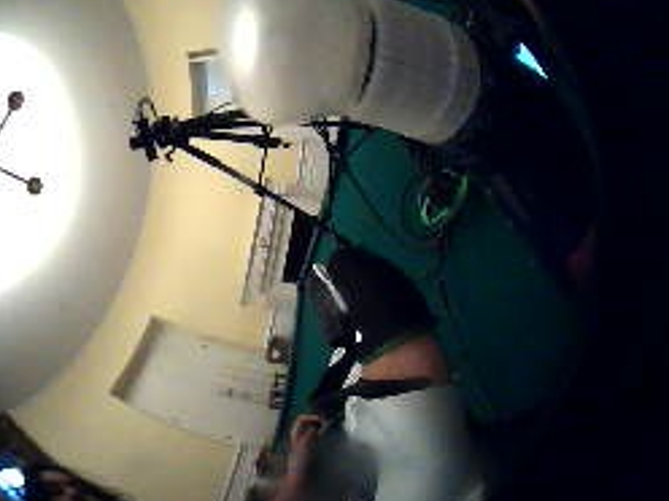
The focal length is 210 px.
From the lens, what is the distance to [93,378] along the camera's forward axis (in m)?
1.30

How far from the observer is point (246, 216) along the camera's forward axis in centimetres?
271.1

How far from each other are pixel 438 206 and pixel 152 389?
3.56 metres

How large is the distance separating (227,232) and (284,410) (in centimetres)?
239.3

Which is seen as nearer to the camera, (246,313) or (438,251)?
(438,251)

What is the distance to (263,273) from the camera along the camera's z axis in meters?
3.04

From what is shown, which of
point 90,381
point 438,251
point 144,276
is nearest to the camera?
point 438,251

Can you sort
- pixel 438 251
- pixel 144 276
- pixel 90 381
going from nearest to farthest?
pixel 438 251 < pixel 90 381 < pixel 144 276

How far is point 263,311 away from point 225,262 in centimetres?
102.0

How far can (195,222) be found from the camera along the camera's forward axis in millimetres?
2505

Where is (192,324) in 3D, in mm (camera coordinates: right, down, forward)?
(-2207, 1343, 2846)

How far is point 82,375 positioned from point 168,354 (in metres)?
1.43

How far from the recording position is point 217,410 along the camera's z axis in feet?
6.98

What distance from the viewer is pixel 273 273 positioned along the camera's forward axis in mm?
3090

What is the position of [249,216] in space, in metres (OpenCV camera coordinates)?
(-1.155, -0.468, 2.723)

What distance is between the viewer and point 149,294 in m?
2.49

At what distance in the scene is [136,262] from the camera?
235.3cm

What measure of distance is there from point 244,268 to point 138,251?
183.2cm

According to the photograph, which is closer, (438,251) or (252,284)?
(438,251)

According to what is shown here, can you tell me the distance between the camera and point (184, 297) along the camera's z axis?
273.7 cm

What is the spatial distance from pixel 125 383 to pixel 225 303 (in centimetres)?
201.8

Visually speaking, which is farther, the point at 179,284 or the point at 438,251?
the point at 179,284

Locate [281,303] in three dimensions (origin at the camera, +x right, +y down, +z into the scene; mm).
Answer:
(-786, 852, 3260)
